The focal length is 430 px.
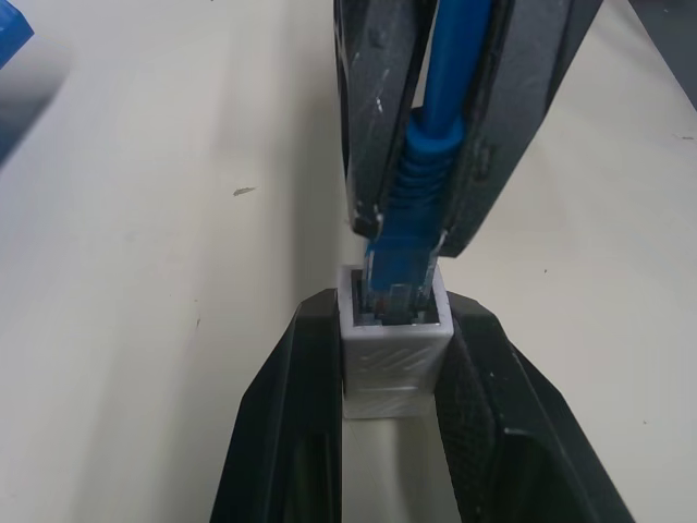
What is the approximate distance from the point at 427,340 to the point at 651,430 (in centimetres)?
6.3

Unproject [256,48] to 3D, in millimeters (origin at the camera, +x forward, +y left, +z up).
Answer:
(173, 37, 87)

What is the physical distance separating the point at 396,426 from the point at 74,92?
0.157m

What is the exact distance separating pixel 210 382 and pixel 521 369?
6.8cm

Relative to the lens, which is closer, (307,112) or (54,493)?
(54,493)

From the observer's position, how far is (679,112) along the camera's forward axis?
0.541 ft

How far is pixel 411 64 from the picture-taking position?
0.166 ft

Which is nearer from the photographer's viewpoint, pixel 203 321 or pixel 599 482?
pixel 599 482

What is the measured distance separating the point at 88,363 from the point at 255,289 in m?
0.043

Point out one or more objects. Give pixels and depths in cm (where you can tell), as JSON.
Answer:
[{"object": "white coupler", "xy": [392, 360], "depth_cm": 7.7}, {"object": "blue cable", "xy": [441, 131]}]

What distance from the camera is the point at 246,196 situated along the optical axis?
5.19 inches

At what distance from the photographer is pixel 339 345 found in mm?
72

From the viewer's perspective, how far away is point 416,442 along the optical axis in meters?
0.091

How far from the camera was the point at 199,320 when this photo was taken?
0.357 feet

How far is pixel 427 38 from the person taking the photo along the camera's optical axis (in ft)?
0.166

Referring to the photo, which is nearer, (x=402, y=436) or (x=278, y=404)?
(x=278, y=404)

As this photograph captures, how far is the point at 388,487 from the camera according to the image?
0.086 meters

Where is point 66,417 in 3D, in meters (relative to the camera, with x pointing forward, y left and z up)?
(0.094, 0.063, -0.034)
